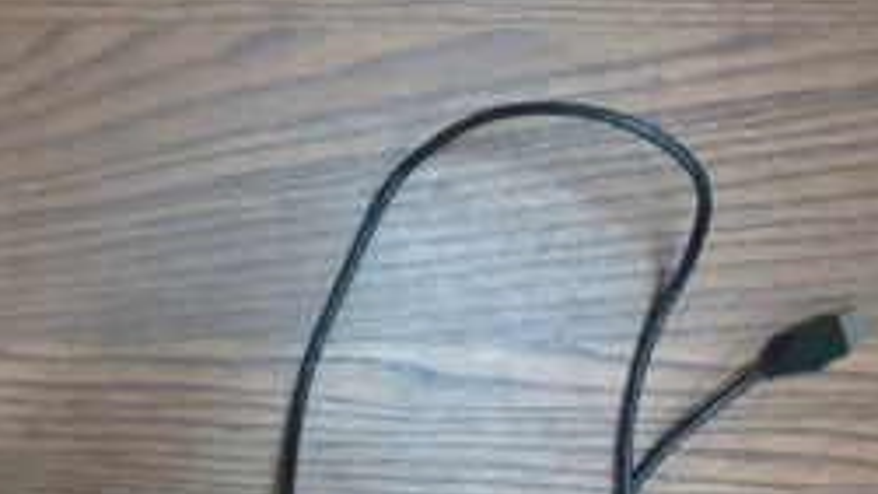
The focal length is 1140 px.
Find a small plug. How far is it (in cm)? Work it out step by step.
Location: (809, 341)
Edge pixels: (762, 369), (862, 319)
Size in the image = √((862 - 762)² + (369 - 319)²) = 112 px
True size ≈ 4.3 cm
Depth = focal length × true size / size in the image = 1140 × 4.3 / 112 = 43.8 cm
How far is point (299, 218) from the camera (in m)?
0.418
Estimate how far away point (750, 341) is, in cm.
41.9
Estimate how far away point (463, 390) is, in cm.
41.0
